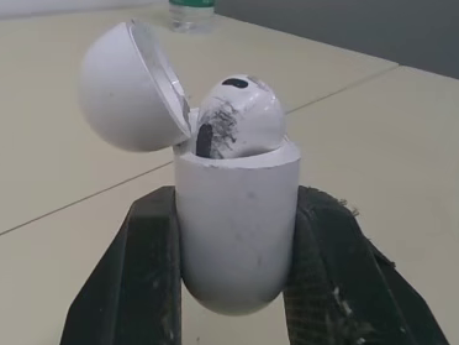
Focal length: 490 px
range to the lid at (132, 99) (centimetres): 7.2
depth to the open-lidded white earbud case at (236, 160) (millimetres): 73
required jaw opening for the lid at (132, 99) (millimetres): 15
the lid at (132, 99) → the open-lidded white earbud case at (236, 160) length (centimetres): 1.8
